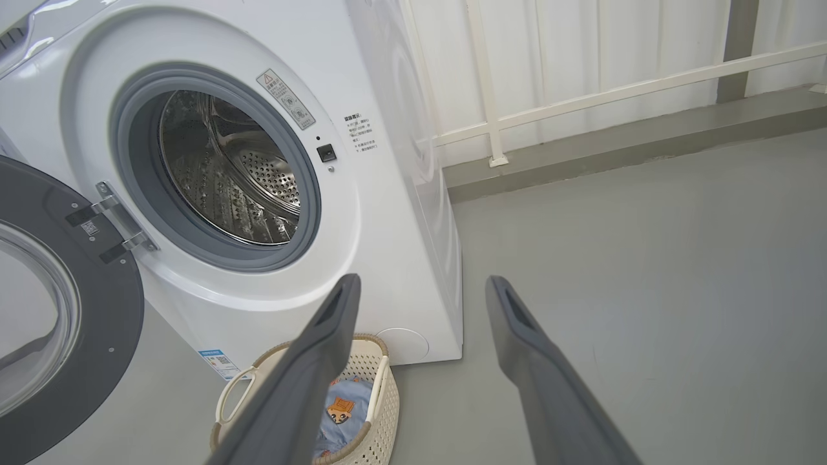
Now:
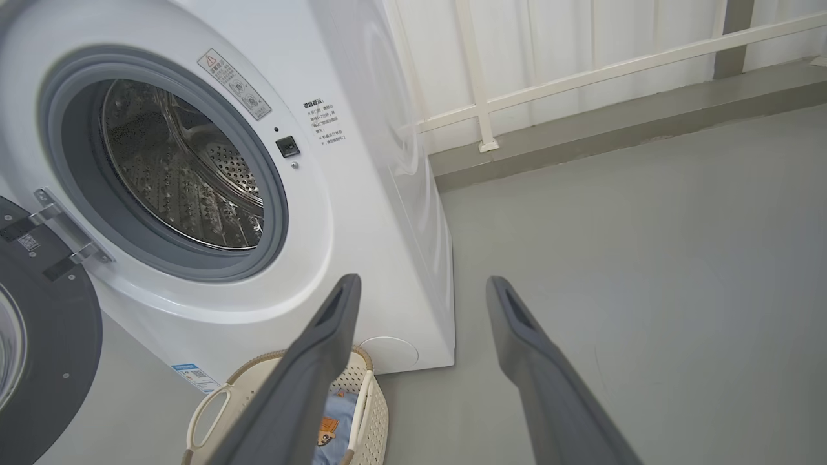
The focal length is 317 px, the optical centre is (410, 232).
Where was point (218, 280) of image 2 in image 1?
[252, 271]
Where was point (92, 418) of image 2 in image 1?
[115, 402]
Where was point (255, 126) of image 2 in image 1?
[300, 135]
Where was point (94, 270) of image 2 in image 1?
[140, 257]
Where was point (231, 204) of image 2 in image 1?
[259, 206]
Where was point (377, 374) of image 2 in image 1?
[390, 364]
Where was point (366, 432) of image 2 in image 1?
[380, 410]
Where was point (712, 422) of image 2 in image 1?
[701, 416]
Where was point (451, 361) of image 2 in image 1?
[459, 355]
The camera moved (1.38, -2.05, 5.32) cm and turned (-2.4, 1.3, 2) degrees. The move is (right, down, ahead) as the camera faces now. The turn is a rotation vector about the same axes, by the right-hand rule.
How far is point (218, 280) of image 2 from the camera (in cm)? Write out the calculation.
Match in image 1: (252, 271)
Lens distortion: small
Without the rotation = (252, 271) rotated by (2.4, -1.3, -2) degrees = (245, 264)
Disparity in x = 245 - 218 = 27 px
Pixels from centre = 245 - 410 = -165 px
Depth = (focal length * move right - pixels from centre * move ahead) / disparity = (317 * 1.38 - (-165) * 5.32) / 27 = (437.46 - (-877.8)) / 27 = 1315.26 / 27 = 48.7 cm
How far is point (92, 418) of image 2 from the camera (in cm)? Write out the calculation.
Match in image 1: (115, 402)
Lens distortion: too large to triangulate
Depth ≈ 74.3 cm
